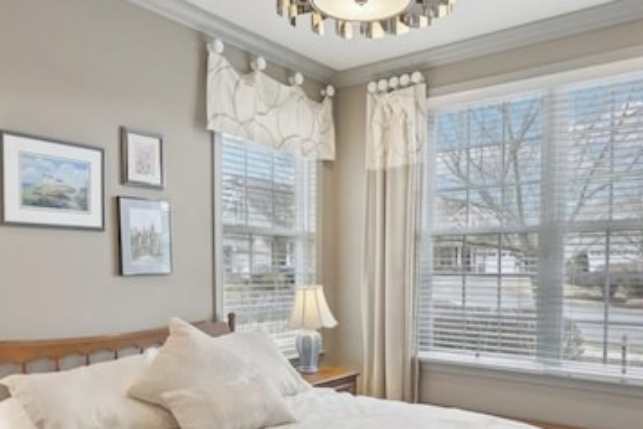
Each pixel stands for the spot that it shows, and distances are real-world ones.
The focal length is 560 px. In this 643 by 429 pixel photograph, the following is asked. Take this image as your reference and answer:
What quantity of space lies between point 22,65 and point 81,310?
3.94 feet

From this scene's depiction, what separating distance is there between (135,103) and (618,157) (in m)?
2.86

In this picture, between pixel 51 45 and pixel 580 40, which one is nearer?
pixel 51 45

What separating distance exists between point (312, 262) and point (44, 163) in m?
2.10

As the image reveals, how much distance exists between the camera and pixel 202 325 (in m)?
3.35

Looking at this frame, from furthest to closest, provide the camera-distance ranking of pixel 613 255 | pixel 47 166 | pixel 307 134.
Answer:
pixel 307 134, pixel 613 255, pixel 47 166

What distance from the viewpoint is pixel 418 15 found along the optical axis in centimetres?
205

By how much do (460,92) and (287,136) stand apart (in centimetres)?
126

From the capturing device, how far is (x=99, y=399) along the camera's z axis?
2.22m

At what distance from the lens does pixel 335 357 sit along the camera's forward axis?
14.6 ft

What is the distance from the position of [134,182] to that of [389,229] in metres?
1.83

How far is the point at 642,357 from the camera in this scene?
3.20 metres

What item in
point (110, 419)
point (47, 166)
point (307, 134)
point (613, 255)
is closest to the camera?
point (110, 419)

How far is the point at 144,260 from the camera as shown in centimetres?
318

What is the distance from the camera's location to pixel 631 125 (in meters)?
3.33

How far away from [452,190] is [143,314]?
2266 millimetres

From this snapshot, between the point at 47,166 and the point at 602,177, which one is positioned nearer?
the point at 47,166

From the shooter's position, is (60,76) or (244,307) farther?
(244,307)

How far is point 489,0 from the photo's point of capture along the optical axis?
10.8 ft

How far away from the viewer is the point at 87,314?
9.56ft

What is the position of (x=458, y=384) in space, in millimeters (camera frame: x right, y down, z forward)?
(978, 1215, 3856)

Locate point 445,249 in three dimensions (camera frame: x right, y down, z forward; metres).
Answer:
(0.92, 0.26, 4.05)

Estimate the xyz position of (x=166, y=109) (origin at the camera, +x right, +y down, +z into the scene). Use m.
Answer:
(-0.90, -0.60, 3.38)
